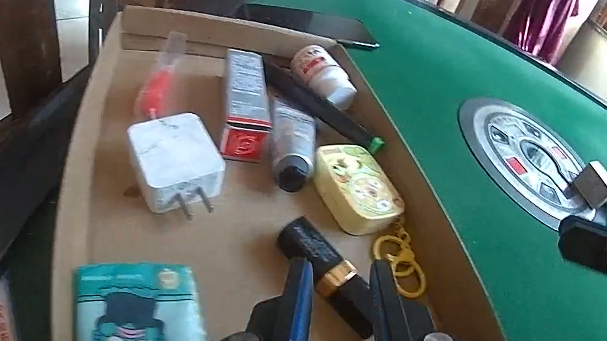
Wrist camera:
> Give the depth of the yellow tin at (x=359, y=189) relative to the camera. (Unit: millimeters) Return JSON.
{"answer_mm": 237}
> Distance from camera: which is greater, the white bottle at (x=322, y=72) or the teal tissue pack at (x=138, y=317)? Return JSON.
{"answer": "white bottle"}
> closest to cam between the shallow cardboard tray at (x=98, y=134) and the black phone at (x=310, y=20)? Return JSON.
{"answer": "shallow cardboard tray"}
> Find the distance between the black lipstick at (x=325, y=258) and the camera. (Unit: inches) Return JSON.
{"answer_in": 7.6}
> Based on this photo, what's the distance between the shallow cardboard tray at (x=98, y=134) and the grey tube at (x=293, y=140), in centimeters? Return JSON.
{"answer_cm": 12.8}
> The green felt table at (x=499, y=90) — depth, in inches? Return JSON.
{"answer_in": 20.6}
